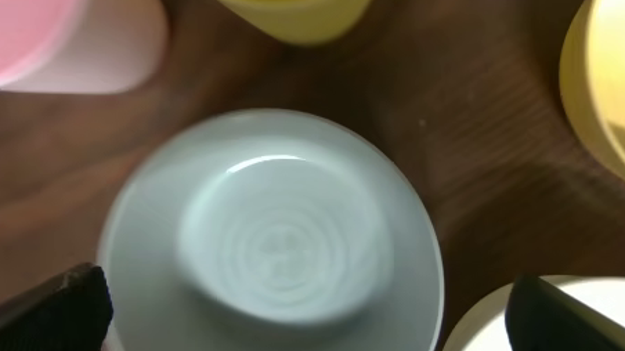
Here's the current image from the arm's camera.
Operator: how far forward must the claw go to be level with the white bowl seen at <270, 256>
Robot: 9.0 cm
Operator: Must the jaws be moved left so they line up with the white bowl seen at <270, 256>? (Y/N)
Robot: Y
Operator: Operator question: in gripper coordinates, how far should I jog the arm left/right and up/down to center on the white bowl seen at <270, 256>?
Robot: left by 1.5 cm and down by 5.9 cm
